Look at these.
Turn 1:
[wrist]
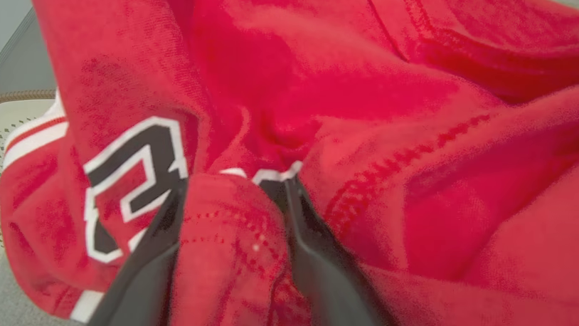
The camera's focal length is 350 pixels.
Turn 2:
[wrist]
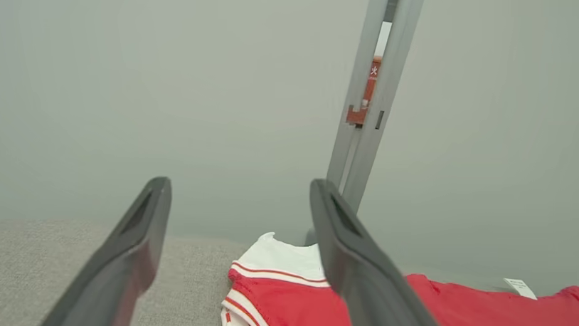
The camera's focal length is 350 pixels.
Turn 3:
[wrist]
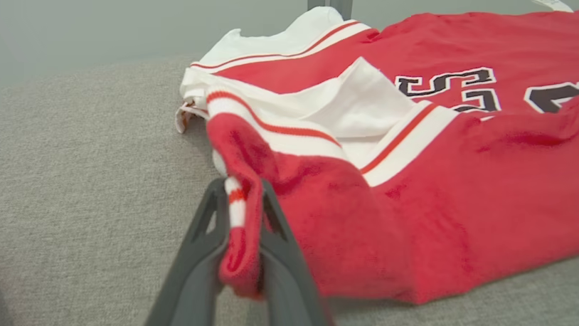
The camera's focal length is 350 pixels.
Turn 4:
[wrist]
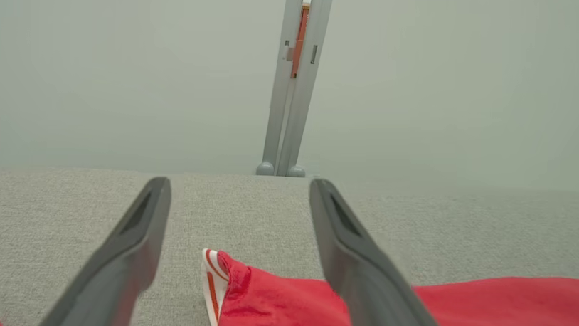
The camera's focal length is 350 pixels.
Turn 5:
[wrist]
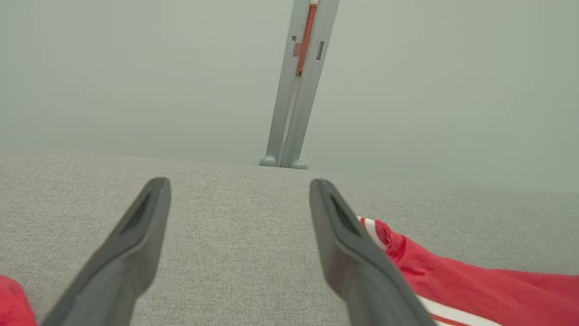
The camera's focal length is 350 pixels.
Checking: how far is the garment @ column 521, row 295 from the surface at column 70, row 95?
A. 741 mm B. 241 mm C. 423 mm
A. 741 mm
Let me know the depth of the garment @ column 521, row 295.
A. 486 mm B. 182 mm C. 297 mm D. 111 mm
C. 297 mm
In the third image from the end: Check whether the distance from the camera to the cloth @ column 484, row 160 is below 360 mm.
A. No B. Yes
B. Yes
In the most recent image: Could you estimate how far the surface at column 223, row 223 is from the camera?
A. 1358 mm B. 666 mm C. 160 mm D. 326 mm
D. 326 mm
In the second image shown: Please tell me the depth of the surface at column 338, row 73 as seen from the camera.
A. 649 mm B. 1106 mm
A. 649 mm
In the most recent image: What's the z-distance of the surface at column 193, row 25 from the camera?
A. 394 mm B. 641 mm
B. 641 mm
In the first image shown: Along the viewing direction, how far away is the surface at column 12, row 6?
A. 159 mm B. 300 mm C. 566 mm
C. 566 mm
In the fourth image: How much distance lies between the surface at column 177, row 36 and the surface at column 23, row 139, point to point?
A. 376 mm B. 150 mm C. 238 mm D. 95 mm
A. 376 mm
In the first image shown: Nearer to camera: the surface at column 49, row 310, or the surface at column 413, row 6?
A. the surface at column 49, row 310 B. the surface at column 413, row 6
A. the surface at column 49, row 310
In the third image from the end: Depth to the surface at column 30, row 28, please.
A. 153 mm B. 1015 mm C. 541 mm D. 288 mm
C. 541 mm
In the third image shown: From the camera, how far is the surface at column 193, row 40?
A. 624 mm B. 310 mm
A. 624 mm
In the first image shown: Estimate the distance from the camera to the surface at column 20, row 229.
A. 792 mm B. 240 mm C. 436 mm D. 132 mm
D. 132 mm
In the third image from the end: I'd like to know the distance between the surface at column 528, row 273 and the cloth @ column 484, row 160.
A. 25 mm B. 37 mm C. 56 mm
C. 56 mm
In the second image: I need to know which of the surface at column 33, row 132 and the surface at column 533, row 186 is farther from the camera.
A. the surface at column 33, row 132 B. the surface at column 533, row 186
B. the surface at column 533, row 186
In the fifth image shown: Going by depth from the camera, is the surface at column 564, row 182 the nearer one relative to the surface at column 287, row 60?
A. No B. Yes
A. No
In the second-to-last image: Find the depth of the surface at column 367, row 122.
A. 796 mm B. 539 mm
A. 796 mm
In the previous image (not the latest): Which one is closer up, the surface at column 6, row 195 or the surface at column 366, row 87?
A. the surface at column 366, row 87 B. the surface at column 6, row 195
B. the surface at column 6, row 195
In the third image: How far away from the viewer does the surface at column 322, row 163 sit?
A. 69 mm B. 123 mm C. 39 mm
B. 123 mm
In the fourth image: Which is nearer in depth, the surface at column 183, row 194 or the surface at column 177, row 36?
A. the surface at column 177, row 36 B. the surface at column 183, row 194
B. the surface at column 183, row 194
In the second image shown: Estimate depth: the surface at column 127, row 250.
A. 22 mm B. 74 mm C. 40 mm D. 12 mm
B. 74 mm
